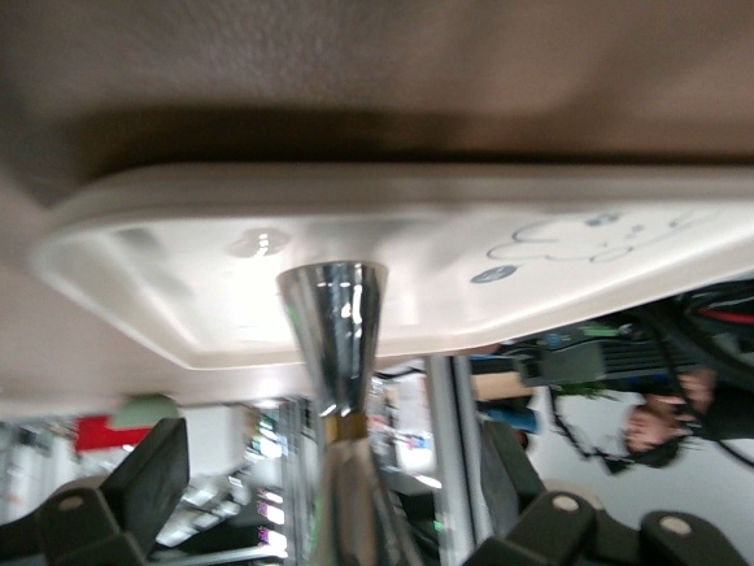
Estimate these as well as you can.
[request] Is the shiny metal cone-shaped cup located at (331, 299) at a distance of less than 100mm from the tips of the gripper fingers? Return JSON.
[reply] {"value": true}
